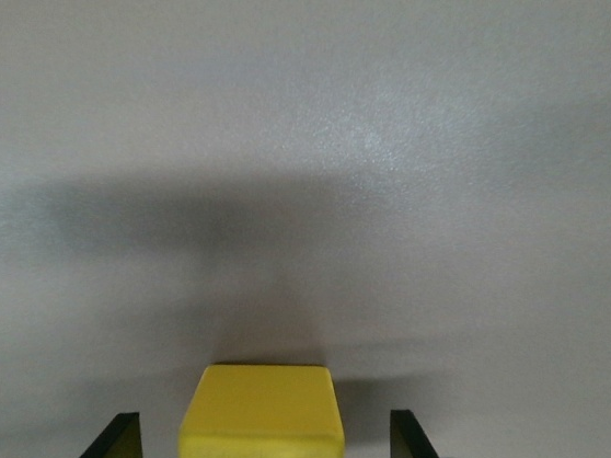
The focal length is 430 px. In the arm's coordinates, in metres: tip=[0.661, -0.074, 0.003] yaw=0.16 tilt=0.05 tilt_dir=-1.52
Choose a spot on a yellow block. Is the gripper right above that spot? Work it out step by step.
Yellow block: at (261, 433)
Going straight down, the gripper lands at: (266, 419)
Error right in the image ~ 0.000 m
Error up in the image ~ 0.015 m, after correcting for the viewing angle (in raw pixels, the point is below the landing spot)
Image right, in the arm's axes = (cos(yaw), sin(yaw)) = (cos(0.16), sin(0.16)) = (0.987, 0.159)
Image up, in the arm's axes = (-sin(yaw), cos(yaw)) = (-0.159, 0.987)
Move = error right * image right + error up * image up = 0.000 * (0.987, 0.159) + 0.015 * (-0.159, 0.987) = (-0.002, 0.015) m
Goal = tip + move = (0.661, -0.074) + (-0.002, 0.015) = (0.659, -0.059) m
Distance to move = sqrt((-0.002)**2 + 0.015**2) = 0.015 m
Lined up (within 0.02 m)? 0.015 < 0.02, so yes
